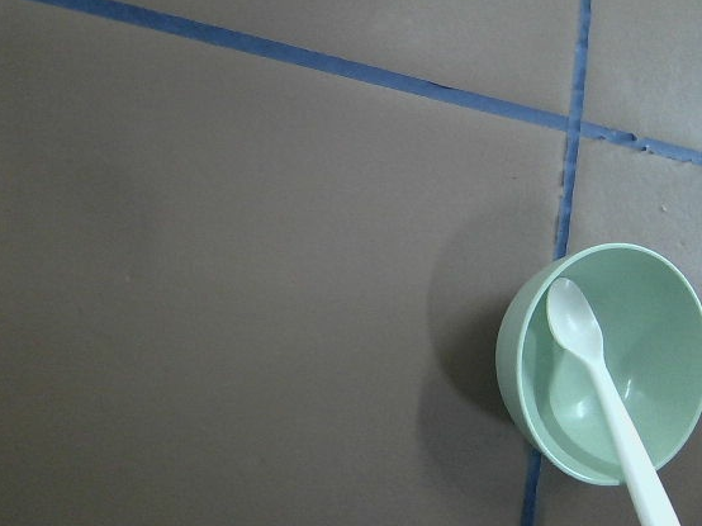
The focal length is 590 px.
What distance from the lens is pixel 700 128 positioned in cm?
42.2

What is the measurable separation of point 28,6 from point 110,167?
87mm

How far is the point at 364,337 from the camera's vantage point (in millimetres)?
343

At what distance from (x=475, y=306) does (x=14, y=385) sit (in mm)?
259

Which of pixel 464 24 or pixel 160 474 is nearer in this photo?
pixel 160 474

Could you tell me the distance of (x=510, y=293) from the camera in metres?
0.374

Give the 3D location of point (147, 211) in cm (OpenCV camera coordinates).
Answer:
(-10.7, -2.7, 30.7)

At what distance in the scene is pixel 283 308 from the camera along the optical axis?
0.329 metres

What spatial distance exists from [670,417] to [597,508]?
82 mm

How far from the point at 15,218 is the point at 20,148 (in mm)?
35

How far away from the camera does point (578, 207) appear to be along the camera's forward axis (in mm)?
391

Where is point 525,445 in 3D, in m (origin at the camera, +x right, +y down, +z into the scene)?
(0.111, 0.116, 0.375)

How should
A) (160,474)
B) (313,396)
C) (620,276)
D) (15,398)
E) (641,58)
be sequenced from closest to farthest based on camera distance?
1. (15,398)
2. (160,474)
3. (313,396)
4. (620,276)
5. (641,58)

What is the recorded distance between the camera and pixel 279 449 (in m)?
0.327

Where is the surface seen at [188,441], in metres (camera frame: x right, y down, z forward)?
(-0.087, 0.096, 0.311)

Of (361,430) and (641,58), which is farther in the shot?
(641,58)

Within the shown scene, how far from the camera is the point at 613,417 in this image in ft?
1.126

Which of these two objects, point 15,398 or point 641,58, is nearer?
point 15,398

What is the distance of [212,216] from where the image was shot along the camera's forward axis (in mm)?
317

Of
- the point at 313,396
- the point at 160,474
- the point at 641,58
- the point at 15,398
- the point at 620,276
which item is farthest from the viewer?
the point at 641,58

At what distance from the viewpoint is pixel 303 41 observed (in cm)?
33.4

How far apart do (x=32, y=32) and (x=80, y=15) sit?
25 millimetres

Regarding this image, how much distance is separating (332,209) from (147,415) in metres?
0.150
